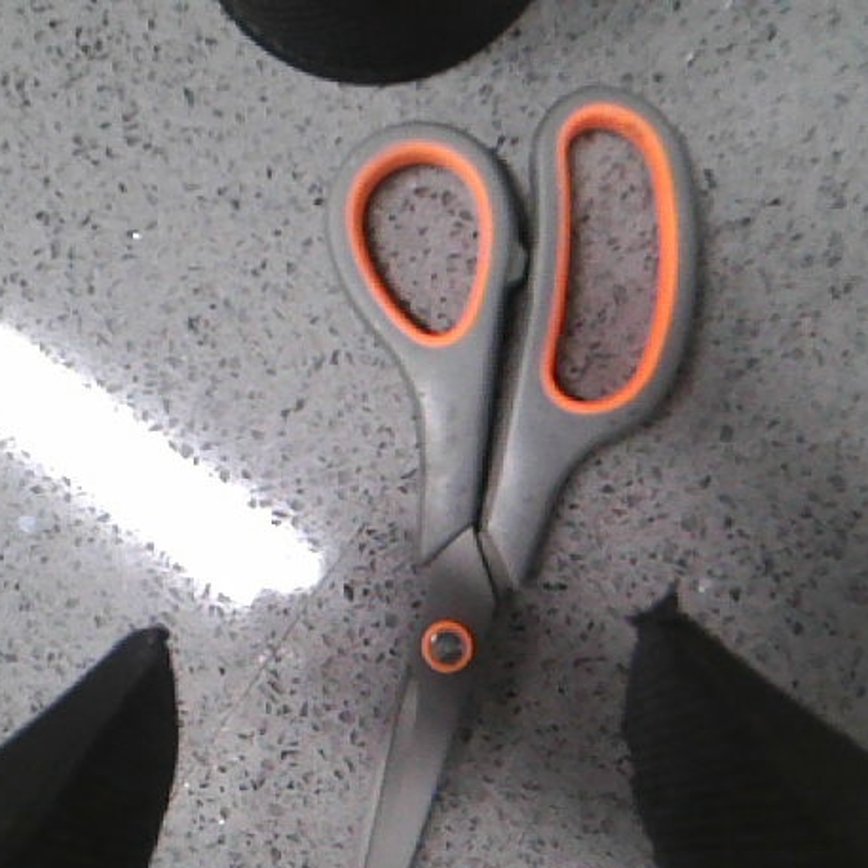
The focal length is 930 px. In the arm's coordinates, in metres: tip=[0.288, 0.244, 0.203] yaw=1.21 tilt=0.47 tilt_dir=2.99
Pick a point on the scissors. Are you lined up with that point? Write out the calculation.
Scissors: at (496, 464)
Going straight down, the gripper lands at: (448, 623)
Error right in the image ≈ 0.011 m
Error up in the image ≈ 0.033 m
Image right, in the arm's axes = (cos(yaw), sin(yaw)) = (cos(1.21), sin(1.21)) = (0.353, 0.936)
Image up, in the arm's axes = (-sin(yaw), cos(yaw)) = (-0.936, 0.353)
Move = error right · image right + error up · image up = 0.011 · (0.353, 0.936) + 0.033 · (-0.936, 0.353) = (-0.027, 0.022) m
New position = tip + move = (0.288, 0.244) + (-0.027, 0.022) = (0.261, 0.266) m
Distance to move = √((-0.027)² + 0.022²) = 0.035 m
Lined up (within 0.02 m)? 0.035 ≥ 0.02, so no
